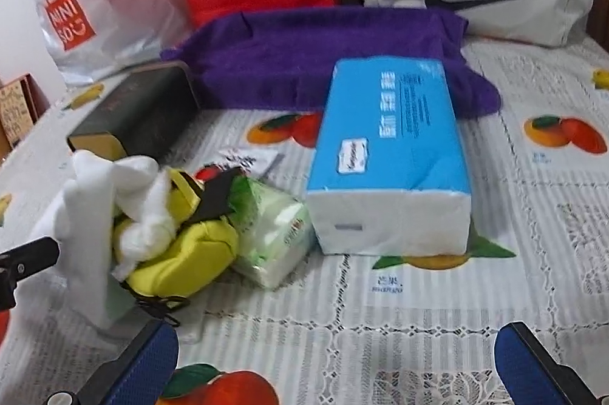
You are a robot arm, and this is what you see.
(1) Would a ruler show the blue tissue pack at 388,179 as wider than 10 cm? Write 1 for yes and 0 for no.
Solution: 0
(2) distance from camera to the blue tissue pack at 388,179, in centimetres?
Solution: approximately 18.8 cm
(3) distance the yellow pouch at 202,251 and the blue tissue pack at 388,179
Give it in centimetres.
Solution: approximately 10.2 cm
